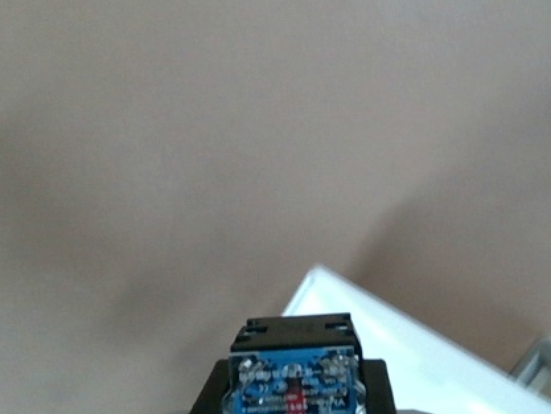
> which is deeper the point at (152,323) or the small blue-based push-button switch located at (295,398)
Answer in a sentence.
I'd go with the point at (152,323).
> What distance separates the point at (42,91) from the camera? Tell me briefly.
Looks like 35.1 cm.
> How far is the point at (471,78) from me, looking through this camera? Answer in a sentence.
Its depth is about 30.3 cm.
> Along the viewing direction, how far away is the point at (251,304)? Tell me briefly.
About 35.8 cm.
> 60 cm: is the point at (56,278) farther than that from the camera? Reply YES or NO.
NO
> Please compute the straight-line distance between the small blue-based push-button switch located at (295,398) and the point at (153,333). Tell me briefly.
approx 26.3 cm
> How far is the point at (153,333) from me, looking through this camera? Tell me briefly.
Roughly 37.5 cm.
